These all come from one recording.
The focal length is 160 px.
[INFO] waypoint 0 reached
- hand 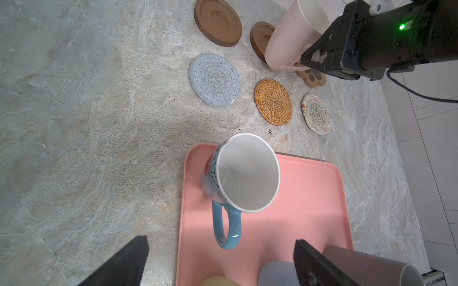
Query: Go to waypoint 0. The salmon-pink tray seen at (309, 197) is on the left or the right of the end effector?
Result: Right
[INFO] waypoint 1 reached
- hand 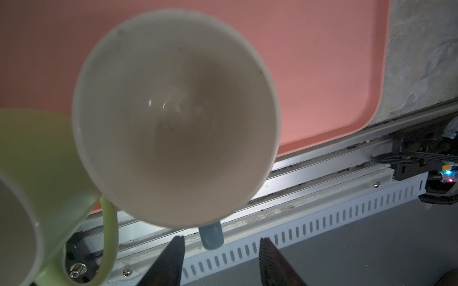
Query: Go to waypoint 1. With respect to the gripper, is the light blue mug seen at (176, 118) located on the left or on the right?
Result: Left
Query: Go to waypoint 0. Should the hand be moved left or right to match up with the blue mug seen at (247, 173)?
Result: Right
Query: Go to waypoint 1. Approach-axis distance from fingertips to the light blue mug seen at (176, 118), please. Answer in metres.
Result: 0.080 meters
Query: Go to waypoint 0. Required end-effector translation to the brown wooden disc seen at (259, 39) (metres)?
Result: Right: 0.096 meters, up: 0.140 meters, forward: 0.393 meters
